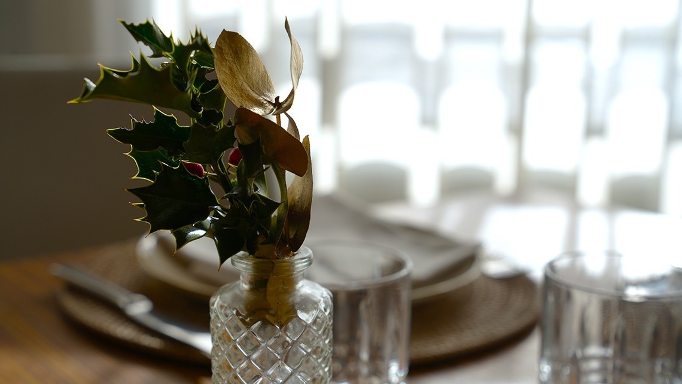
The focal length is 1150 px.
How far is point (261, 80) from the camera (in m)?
0.601
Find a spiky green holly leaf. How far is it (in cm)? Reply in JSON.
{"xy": [140, 87], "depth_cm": 57.6}
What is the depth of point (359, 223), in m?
1.026
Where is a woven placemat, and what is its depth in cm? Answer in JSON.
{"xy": [429, 338], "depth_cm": 83.5}
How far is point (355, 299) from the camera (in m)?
0.704
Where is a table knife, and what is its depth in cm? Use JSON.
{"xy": [134, 306], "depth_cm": 88.2}
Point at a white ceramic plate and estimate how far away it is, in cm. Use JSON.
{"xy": [212, 279], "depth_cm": 87.6}
